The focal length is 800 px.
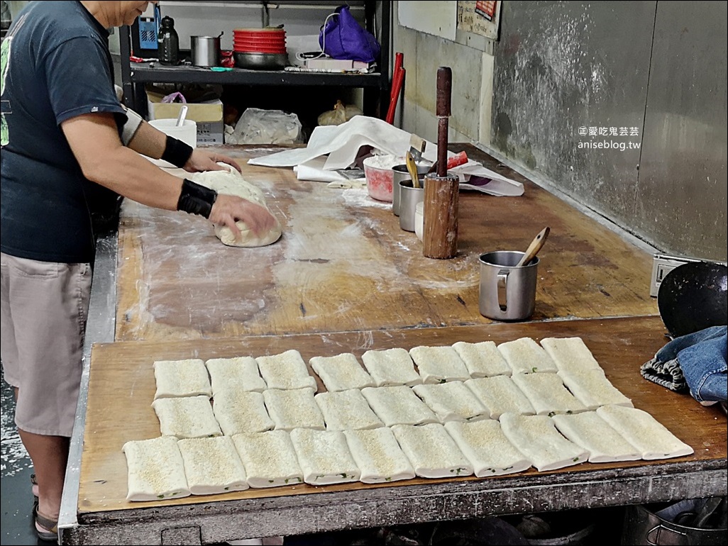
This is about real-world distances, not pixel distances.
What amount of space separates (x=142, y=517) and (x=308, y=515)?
0.22 m

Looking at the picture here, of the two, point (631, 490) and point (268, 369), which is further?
point (268, 369)

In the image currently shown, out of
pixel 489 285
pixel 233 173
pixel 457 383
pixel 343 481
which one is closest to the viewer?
pixel 343 481

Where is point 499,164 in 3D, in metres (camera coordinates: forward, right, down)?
(3.23, 0.54, -0.44)

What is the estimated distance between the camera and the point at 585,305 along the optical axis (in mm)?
1781

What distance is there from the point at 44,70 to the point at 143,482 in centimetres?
121

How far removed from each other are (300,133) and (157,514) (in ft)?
14.6

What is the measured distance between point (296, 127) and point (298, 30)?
1274 mm

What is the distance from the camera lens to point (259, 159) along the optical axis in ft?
10.3

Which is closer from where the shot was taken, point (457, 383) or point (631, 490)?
point (631, 490)

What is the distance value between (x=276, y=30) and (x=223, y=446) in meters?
4.30

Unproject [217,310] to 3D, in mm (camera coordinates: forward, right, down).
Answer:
(1722, -315, 80)

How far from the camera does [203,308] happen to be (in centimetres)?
173

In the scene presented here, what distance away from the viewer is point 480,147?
3.66 m

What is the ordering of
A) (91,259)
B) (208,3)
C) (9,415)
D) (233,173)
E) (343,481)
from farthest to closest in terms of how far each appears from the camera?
(208,3) → (9,415) → (233,173) → (91,259) → (343,481)

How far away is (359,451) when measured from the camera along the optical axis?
3.84ft

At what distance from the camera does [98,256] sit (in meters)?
2.08

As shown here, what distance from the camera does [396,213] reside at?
8.11 feet

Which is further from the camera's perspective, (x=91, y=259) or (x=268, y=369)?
(x=91, y=259)

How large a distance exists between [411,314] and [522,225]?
793 mm

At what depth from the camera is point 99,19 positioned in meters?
2.00

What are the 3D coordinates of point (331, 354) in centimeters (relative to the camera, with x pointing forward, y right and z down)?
(151, -6, 15)

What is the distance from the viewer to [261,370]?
4.66ft
